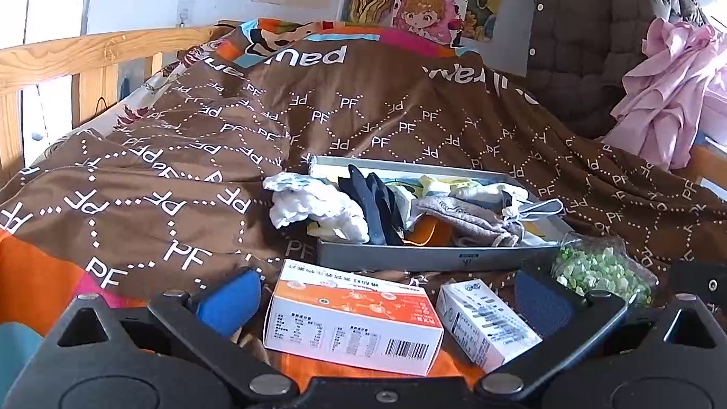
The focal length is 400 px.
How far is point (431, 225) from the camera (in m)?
0.453
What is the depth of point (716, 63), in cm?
62.8
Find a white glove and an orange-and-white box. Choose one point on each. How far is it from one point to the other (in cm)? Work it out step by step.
White glove: at (312, 202), depth ≈ 38.1 cm
Orange-and-white box: at (354, 316), depth ≈ 26.2 cm
Difference across the image ≈ 8.7 cm
Depth difference = 38.1 − 26.2 = 11.9 cm
Distance = √(difference across the image² + depth difference²) = √(8.7² + 11.9²) = 14.7 cm
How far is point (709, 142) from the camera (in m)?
0.601
